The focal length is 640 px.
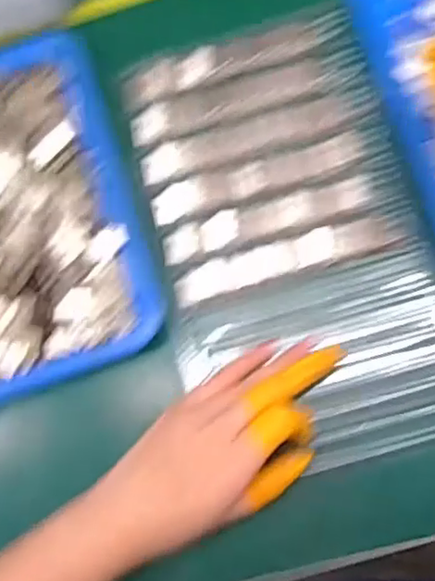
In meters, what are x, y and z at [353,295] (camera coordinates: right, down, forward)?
(0.083, 0.003, 0.393)

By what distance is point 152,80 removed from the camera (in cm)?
43.1

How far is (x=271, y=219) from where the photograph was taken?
0.407 metres

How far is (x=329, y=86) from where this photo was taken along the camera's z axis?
41.3 centimetres

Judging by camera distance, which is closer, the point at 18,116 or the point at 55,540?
the point at 55,540

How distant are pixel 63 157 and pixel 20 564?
24.2 cm

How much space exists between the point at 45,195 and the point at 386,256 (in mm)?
213

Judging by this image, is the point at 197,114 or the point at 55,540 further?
the point at 197,114

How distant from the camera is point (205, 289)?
406 millimetres

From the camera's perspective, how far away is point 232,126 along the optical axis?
16.52 inches

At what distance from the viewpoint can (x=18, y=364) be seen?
15.44 inches

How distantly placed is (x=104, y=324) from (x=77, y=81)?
16.1 cm

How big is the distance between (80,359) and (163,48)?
0.700 ft

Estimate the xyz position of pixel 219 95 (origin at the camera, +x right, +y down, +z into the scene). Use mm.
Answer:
(2, -128, 427)

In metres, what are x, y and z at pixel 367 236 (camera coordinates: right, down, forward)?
(0.093, -0.033, 0.396)

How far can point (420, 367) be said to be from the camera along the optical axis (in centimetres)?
38.5

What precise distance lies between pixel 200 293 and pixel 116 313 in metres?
0.054

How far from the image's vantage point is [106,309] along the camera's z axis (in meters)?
0.404

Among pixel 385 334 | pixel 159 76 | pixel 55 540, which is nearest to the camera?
pixel 55 540

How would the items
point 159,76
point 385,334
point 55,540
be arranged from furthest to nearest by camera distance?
point 159,76 > point 385,334 > point 55,540

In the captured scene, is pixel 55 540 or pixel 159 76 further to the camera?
pixel 159 76

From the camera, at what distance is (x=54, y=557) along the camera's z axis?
0.348 meters

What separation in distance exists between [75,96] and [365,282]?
0.220m
